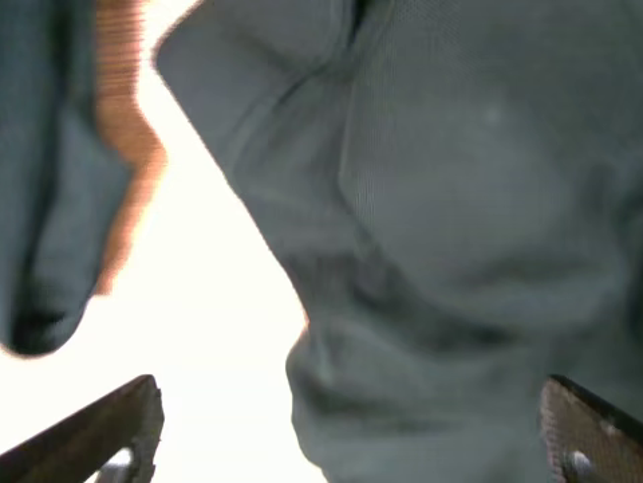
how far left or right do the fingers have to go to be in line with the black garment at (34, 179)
0.125 m left
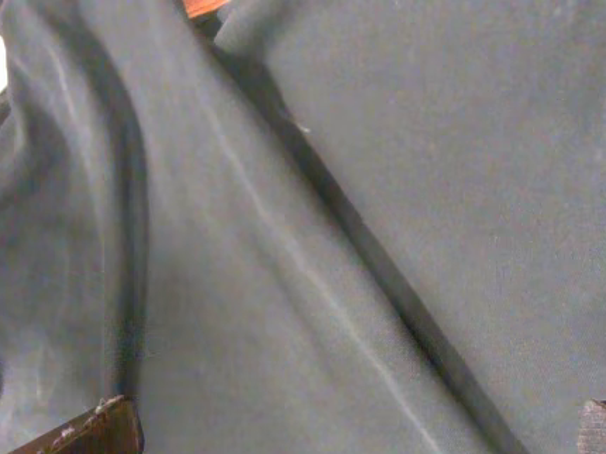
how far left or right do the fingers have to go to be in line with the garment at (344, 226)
0.014 m left
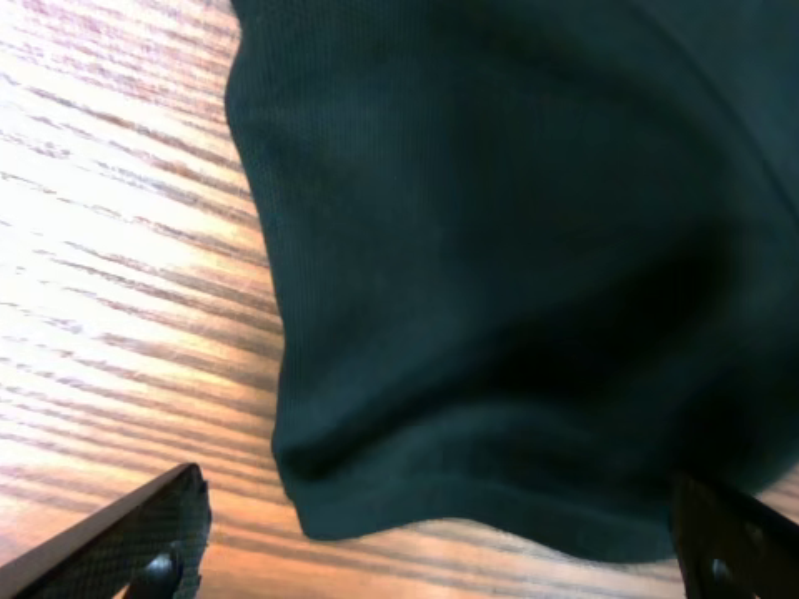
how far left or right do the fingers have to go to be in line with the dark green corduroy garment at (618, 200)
0.041 m right
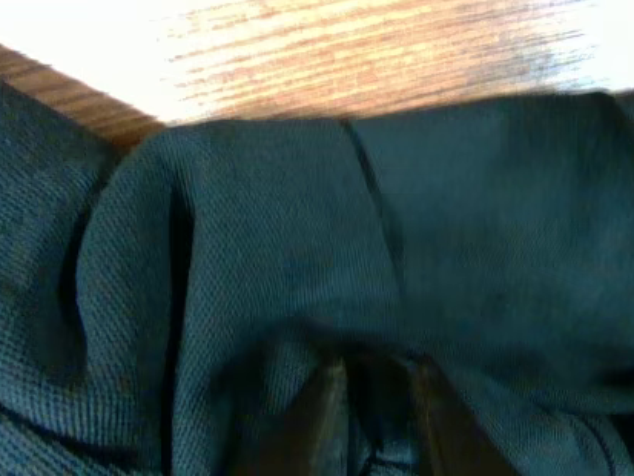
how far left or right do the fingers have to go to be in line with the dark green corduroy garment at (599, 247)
0.059 m right
